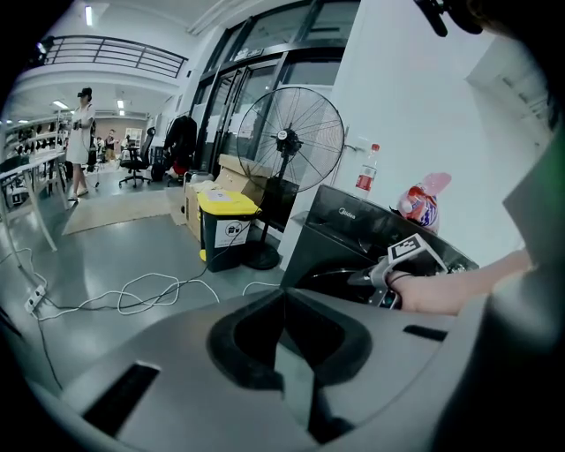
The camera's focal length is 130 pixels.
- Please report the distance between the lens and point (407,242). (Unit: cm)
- 19.1 cm.
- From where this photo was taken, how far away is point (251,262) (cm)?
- 115.2 cm.
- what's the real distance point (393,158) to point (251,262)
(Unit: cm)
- 143.7 cm.
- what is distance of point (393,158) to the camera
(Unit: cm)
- 76.2 cm.
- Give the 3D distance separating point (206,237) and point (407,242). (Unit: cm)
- 98.8 cm.
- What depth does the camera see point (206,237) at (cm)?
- 82.8 cm.
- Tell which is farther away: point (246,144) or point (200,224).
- Point (246,144).
